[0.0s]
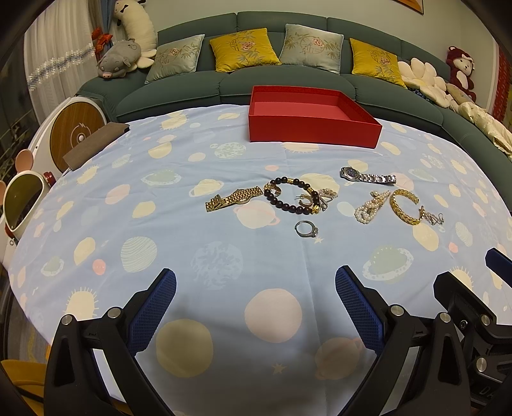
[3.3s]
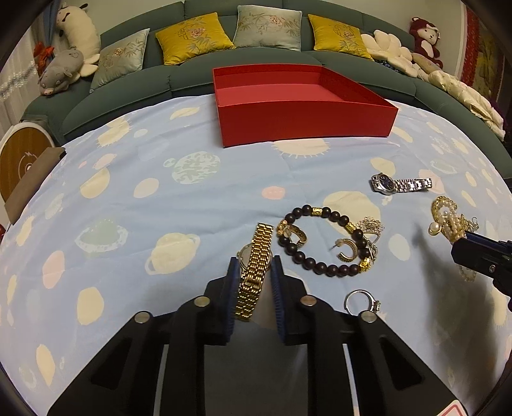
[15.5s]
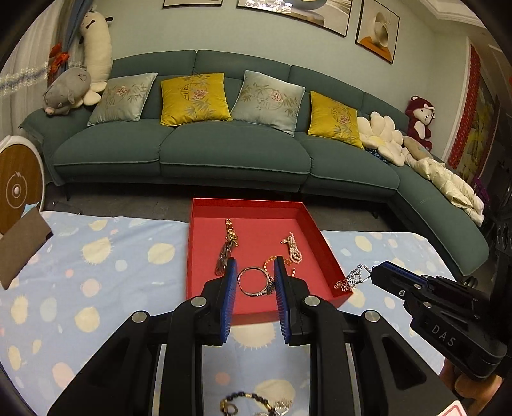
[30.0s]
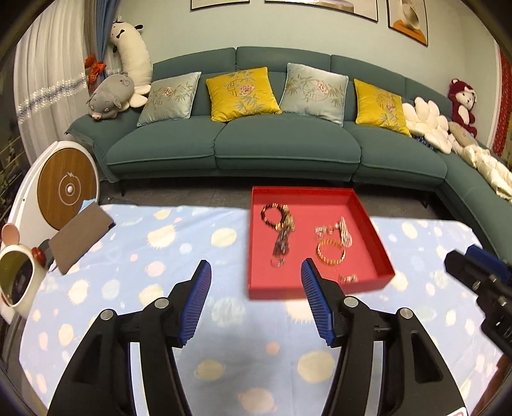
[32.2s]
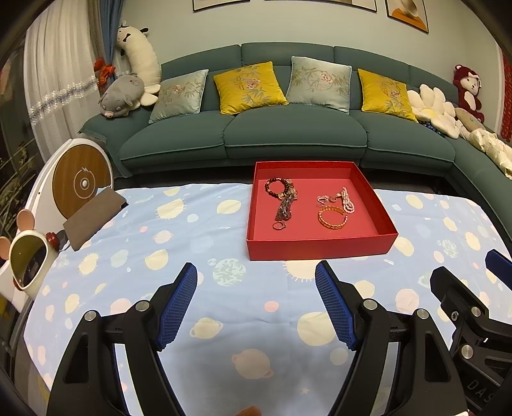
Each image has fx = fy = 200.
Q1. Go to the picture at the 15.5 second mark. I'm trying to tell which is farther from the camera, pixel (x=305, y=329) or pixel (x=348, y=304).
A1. Pixel (x=348, y=304).

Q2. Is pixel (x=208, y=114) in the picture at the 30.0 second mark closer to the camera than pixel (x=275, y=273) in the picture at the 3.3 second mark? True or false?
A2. False.

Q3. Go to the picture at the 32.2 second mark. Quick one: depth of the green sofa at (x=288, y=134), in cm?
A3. 85 centimeters.

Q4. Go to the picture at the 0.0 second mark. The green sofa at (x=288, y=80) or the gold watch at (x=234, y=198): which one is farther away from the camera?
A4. The green sofa.

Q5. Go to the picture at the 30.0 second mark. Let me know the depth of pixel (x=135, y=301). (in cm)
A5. 27 centimeters.

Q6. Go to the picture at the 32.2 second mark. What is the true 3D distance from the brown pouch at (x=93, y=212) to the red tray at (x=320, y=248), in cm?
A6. 57 centimeters.

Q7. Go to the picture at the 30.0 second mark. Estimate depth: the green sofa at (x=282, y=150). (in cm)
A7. 84 centimeters.

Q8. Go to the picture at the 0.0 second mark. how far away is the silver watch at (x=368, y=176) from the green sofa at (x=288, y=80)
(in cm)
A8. 83 centimeters.

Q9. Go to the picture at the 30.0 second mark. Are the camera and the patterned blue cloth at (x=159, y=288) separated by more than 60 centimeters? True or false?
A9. False.

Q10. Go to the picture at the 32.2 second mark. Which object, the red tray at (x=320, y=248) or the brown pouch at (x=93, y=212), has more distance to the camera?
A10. The brown pouch.

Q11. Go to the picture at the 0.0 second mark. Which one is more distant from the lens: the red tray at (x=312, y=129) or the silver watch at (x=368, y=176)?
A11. The red tray.

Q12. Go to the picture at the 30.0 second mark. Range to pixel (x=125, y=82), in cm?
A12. 89 centimeters.

